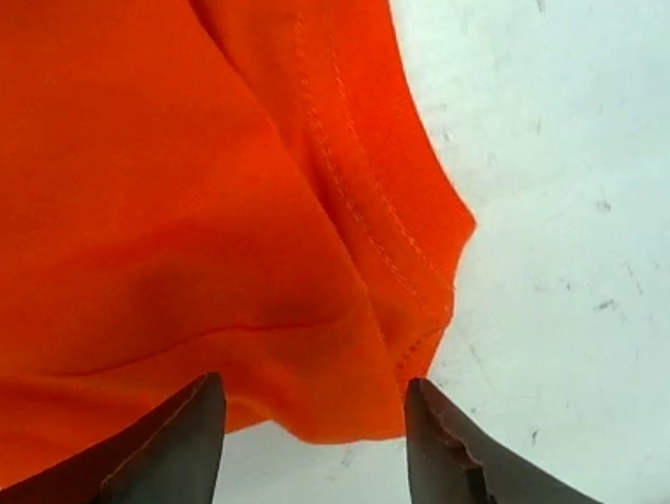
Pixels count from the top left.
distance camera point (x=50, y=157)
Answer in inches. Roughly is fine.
6 inches

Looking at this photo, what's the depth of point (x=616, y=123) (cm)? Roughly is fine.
20 centimeters

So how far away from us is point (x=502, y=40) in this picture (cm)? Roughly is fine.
18 centimeters

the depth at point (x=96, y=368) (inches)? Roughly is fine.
7 inches

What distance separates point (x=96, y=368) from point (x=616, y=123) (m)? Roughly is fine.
0.17 meters

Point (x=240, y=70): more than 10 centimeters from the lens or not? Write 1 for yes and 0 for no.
1

